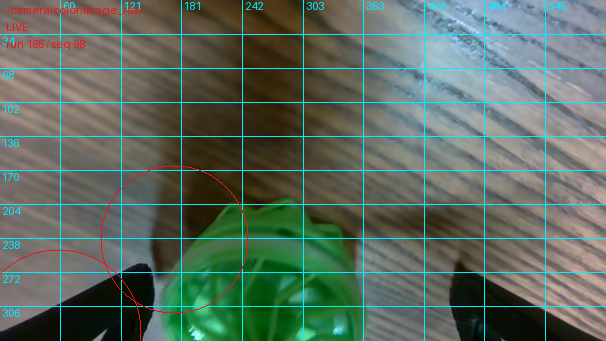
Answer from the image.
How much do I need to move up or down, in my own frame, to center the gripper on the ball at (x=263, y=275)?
You need 0.019 m up.
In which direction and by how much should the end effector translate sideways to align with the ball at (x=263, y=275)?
0.008 m left, roughly.
